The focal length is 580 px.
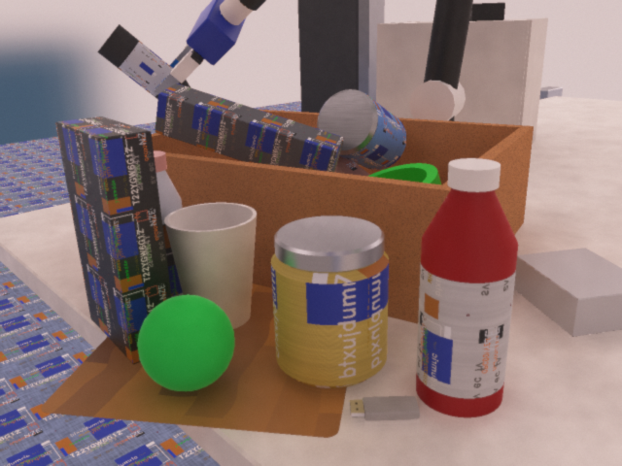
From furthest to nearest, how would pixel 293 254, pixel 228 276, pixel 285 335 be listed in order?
pixel 228 276
pixel 285 335
pixel 293 254

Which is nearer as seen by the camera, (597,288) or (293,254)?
(293,254)

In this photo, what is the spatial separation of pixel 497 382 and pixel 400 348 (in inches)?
3.82

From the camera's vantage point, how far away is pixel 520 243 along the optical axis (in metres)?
0.657

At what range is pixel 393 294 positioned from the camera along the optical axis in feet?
1.624

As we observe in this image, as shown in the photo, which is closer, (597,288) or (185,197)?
(597,288)

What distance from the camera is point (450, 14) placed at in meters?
0.760

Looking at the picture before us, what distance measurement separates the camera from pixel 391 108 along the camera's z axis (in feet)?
3.391

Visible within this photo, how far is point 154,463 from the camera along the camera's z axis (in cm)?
119.1

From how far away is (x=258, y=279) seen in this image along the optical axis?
1.871 ft

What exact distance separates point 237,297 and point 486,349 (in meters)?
0.210

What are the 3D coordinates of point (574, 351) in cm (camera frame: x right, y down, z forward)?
(20.2, 9.1, 44.4)

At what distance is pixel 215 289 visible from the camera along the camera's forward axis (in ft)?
1.537

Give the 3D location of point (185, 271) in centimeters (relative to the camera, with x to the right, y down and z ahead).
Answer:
(-10.2, 3.1, 46.8)

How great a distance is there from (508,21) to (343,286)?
70.5cm

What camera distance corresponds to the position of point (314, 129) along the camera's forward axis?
615mm

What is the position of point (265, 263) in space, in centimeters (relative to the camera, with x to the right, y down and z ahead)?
(-4.4, 2.9, 55.9)

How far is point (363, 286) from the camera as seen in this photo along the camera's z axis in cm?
38.1

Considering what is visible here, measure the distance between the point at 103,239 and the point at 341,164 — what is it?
0.315 meters

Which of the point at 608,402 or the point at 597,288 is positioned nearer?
the point at 608,402

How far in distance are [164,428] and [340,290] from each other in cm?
105.8

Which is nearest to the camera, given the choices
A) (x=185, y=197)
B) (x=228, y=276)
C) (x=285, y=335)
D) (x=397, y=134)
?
(x=285, y=335)

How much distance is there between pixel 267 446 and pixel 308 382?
61 mm
